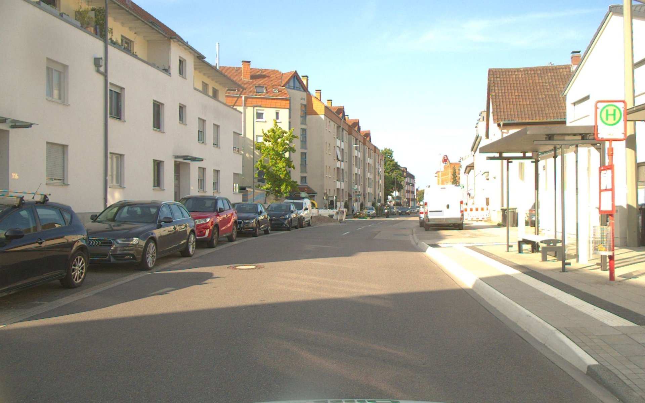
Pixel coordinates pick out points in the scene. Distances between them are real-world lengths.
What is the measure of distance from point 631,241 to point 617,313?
842 centimetres

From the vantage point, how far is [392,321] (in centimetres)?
684

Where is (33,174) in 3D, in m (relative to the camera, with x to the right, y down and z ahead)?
(-9.63, -0.75, 17.72)

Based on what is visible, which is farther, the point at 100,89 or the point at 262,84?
the point at 262,84

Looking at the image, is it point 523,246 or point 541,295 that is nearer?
point 541,295

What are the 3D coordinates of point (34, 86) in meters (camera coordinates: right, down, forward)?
(-9.66, -3.50, 17.83)

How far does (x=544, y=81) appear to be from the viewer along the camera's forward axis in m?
35.5

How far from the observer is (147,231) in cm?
1163

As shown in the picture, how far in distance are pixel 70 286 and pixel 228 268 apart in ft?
12.0

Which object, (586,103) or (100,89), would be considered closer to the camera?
(586,103)

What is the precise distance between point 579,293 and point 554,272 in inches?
86.7

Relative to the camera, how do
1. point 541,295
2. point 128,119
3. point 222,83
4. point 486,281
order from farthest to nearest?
point 222,83 → point 128,119 → point 486,281 → point 541,295

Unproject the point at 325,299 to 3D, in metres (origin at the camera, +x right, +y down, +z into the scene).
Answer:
(-0.03, 1.47, 8.28)

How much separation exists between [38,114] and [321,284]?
43.4 ft

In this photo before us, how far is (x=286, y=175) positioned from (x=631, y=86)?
43980 mm

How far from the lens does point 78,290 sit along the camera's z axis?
360 inches

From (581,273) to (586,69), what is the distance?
1254cm

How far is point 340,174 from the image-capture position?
7682 centimetres

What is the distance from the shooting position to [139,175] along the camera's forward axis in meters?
24.6

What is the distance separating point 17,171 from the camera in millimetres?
17081

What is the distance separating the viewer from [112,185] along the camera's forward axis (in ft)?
74.6

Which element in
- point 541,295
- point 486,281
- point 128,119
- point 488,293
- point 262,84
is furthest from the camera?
point 262,84

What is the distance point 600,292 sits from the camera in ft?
26.0
